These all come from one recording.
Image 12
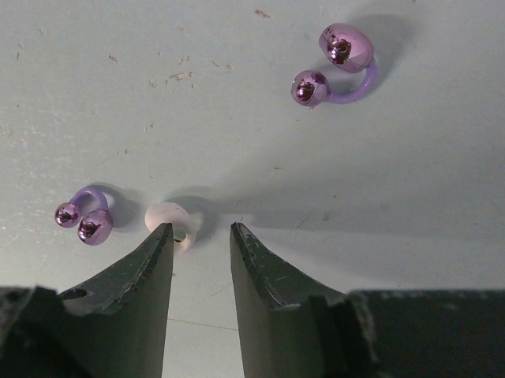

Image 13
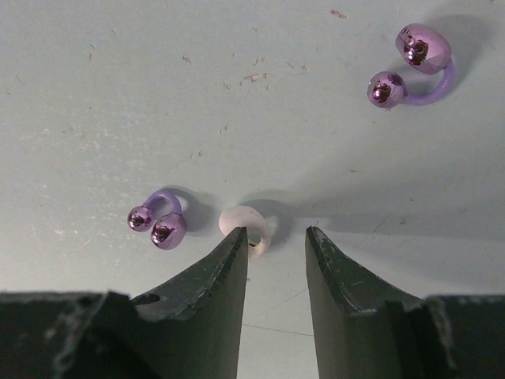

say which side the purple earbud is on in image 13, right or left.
Left.
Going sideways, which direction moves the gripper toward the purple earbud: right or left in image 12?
Left.
